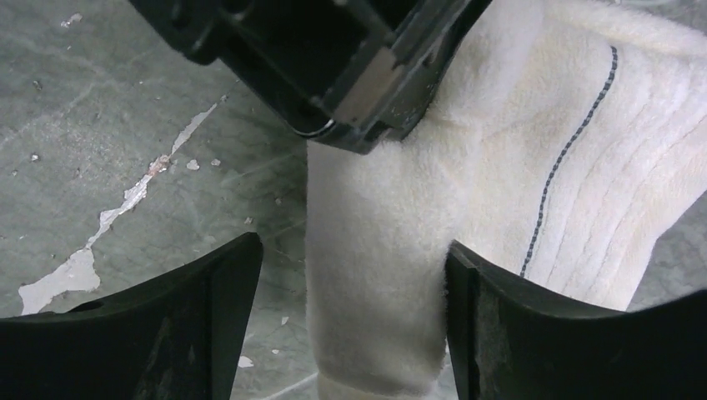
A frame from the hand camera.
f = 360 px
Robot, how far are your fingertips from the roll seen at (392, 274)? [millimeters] 34
